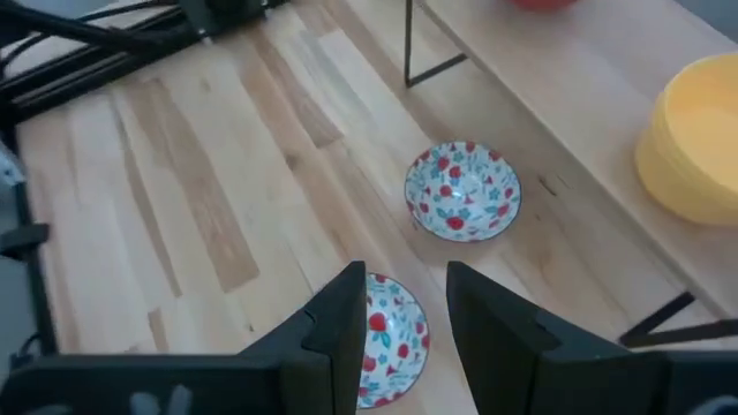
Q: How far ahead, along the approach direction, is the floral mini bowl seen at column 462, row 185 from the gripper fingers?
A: That'd be 32.9 centimetres.
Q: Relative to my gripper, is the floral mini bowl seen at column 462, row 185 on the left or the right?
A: Right, I think.
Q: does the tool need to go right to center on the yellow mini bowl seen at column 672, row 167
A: Yep.
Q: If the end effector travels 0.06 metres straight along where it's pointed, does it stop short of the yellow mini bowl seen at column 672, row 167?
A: Yep.
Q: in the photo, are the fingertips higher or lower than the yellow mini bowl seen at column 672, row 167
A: In the photo, the fingertips appear lower than the yellow mini bowl seen at column 672, row 167.
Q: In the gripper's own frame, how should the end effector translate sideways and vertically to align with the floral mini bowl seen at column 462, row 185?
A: You'd move 9.8 centimetres to the right and 7.3 centimetres down.
